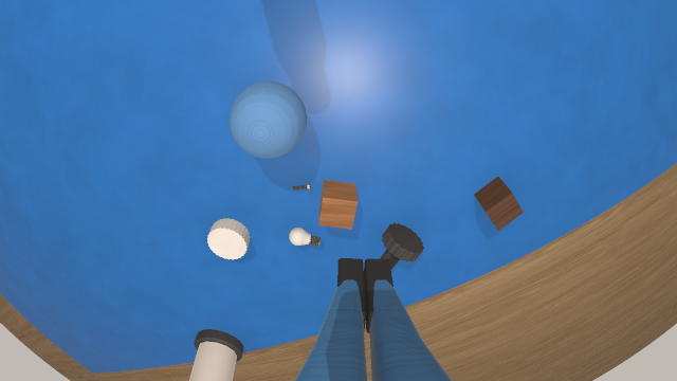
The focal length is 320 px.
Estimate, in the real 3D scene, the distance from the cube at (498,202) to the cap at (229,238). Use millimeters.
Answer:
approx. 303 millimetres
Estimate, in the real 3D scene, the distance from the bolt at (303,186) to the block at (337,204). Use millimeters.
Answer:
approx. 47 millimetres
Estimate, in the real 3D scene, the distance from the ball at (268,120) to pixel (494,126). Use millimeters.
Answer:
approx. 229 millimetres
